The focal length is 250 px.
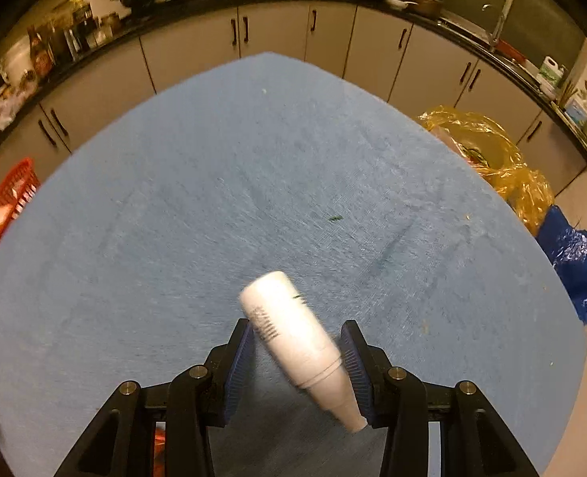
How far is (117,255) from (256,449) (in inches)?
6.50

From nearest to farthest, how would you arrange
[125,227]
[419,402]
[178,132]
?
[419,402] < [125,227] < [178,132]

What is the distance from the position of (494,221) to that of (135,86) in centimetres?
102.1

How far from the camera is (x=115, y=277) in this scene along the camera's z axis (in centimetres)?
14.3

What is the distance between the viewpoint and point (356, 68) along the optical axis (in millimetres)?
1225

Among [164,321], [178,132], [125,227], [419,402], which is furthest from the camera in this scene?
[178,132]

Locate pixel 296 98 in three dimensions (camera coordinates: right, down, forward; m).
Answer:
(0.003, -0.159, 0.245)

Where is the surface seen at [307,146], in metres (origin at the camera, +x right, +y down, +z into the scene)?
(0.012, -0.082, 0.207)

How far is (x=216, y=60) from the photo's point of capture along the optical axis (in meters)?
0.767

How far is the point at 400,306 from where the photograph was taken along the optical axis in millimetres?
145

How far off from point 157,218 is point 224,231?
2.25 inches

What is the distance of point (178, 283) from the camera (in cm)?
14.5

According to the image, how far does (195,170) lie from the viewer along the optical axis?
189 mm

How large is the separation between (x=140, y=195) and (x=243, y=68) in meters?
0.239

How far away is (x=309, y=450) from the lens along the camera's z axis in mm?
102

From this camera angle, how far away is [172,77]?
27.42 inches

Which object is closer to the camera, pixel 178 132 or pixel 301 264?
pixel 301 264

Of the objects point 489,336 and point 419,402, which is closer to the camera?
point 419,402

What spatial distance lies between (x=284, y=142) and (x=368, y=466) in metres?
0.256

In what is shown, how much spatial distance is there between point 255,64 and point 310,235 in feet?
0.972

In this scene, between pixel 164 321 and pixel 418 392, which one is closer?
pixel 418 392

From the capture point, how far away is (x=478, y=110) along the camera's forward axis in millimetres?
824

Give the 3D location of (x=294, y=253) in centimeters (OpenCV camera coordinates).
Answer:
(0.1, 1.0, 15.9)
